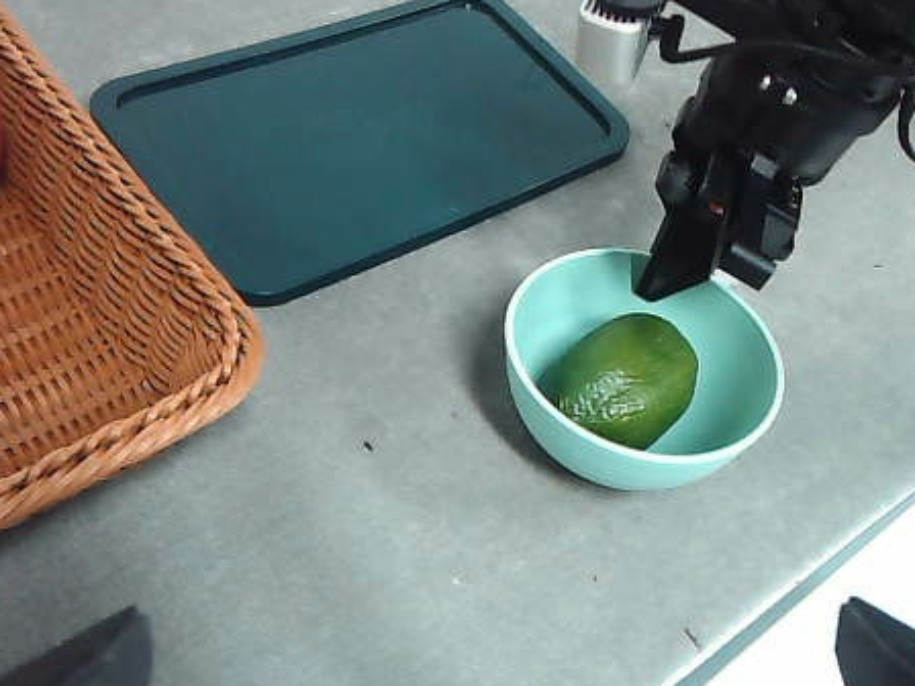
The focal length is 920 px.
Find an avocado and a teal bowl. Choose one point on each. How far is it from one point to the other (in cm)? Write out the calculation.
Avocado: pixel (625, 382), depth ≈ 38.5 cm
Teal bowl: pixel (579, 290), depth ≈ 42.2 cm
Difference across the image ≈ 4.6 cm
Depth difference = 42.2 − 38.5 = 3.7 cm
Distance = √(difference across the image² + depth difference²) = √(4.6² + 3.7²) = 5.9 cm
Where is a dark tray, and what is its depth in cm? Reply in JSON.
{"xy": [325, 150], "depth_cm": 49.6}
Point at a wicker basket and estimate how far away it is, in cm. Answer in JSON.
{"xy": [99, 341], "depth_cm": 39.5}
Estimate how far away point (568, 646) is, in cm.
37.2
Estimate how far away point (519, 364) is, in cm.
37.4
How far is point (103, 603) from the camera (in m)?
0.344
